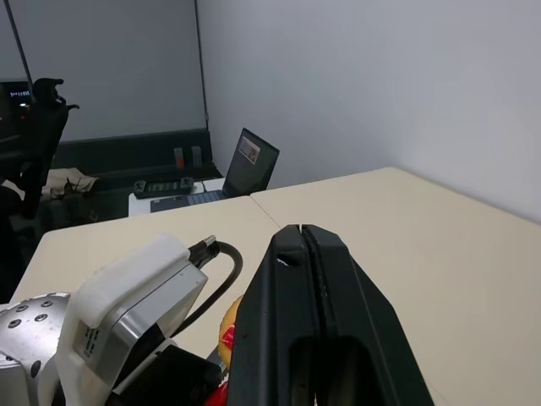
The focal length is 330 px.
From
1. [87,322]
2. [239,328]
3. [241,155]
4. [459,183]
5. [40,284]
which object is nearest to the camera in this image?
[239,328]

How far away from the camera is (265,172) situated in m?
0.874

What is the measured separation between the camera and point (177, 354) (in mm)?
153

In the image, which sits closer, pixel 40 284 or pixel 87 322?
pixel 87 322

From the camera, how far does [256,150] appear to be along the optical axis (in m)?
0.942

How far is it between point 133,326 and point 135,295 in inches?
0.42

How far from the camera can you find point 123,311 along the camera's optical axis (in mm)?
105

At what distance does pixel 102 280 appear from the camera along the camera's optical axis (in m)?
0.107

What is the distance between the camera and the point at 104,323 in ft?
0.341

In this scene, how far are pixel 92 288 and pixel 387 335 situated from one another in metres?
0.089

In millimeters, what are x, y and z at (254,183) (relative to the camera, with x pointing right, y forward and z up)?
(-37, 918, 56)

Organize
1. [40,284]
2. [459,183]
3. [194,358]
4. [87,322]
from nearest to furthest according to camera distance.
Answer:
[87,322] < [194,358] < [40,284] < [459,183]

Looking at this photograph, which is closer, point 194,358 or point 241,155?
point 194,358

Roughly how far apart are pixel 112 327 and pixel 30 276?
481mm

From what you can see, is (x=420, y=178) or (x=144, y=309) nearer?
(x=144, y=309)

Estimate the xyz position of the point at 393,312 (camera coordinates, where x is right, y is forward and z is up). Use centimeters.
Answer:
(2.5, 6.6, -2.2)

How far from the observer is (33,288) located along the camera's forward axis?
45.2cm

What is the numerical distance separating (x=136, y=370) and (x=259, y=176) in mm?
776

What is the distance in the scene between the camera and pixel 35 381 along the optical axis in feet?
0.488

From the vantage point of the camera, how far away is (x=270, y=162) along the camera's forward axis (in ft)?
2.837

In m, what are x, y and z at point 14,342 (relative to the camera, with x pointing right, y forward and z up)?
(-0.124, 0.161, -0.068)

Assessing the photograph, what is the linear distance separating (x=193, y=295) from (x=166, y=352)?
0.040 meters

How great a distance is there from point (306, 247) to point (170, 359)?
107mm
